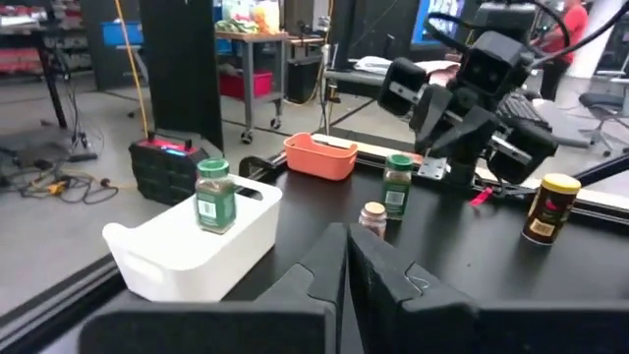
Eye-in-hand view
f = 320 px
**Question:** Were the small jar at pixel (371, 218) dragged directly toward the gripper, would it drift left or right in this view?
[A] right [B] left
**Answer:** [B]

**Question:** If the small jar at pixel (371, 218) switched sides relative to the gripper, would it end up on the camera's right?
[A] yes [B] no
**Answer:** [B]

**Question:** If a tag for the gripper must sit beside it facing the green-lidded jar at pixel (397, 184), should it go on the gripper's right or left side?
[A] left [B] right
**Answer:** [B]

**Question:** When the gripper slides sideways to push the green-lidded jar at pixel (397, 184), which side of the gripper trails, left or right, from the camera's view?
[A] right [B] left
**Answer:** [B]

